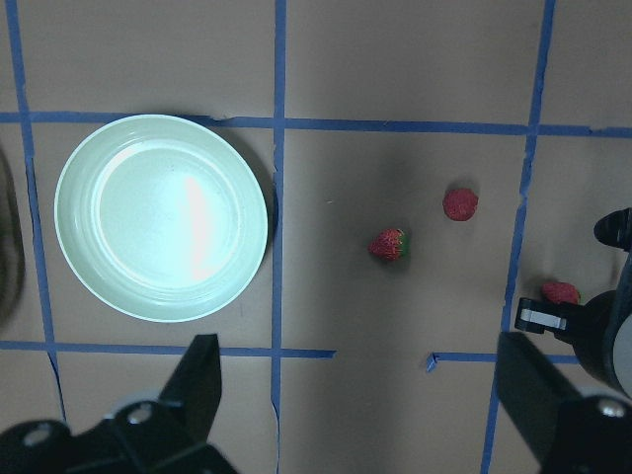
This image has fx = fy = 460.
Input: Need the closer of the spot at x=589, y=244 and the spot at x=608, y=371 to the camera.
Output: spot at x=608, y=371
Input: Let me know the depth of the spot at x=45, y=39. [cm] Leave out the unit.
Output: 40.7
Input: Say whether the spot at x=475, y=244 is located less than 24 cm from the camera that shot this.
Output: No.
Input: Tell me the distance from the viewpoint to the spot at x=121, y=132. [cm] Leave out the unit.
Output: 41.2
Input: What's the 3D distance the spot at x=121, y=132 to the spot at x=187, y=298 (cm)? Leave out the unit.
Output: 16.6
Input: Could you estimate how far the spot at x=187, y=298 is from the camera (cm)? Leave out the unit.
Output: 45.4
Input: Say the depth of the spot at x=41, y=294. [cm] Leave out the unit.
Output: 46.7
